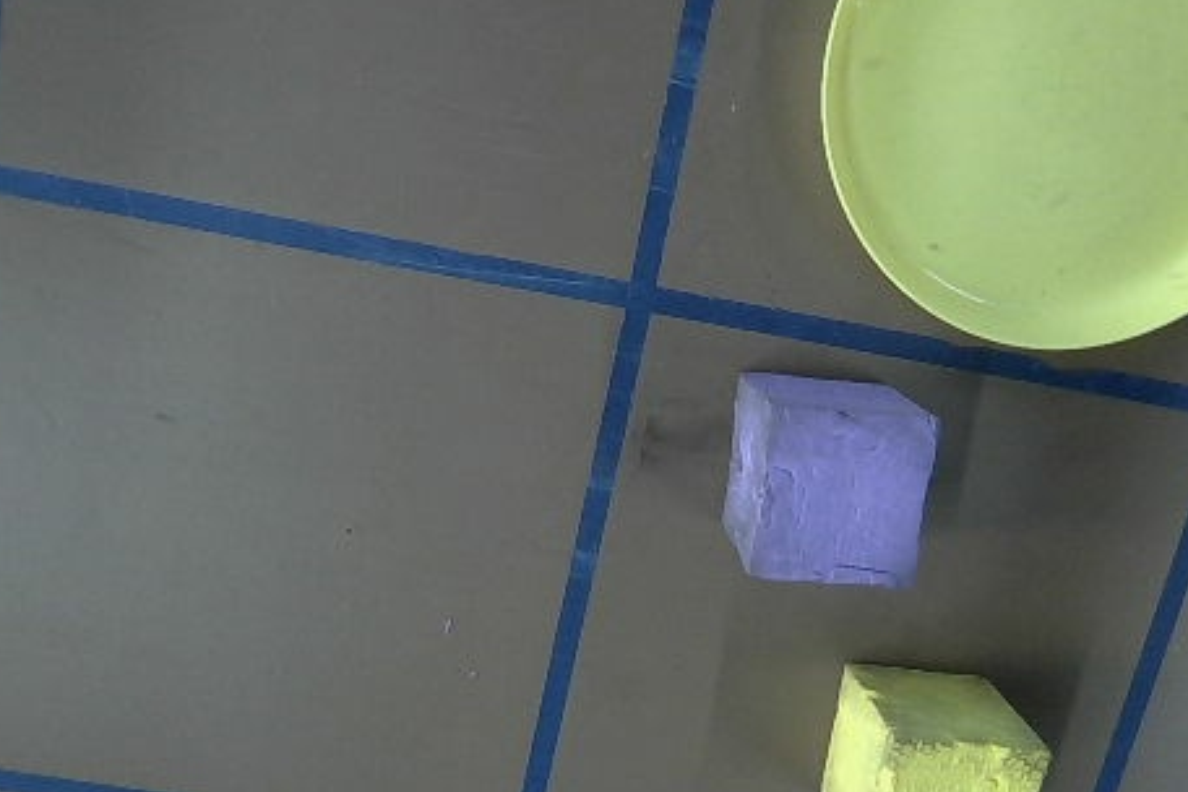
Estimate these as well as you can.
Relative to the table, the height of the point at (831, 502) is 5.8 cm.
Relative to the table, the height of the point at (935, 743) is 6.1 cm.
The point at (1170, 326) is 0.0 cm above the table.
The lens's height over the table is 44.5 cm.
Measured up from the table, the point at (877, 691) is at 2.3 cm.
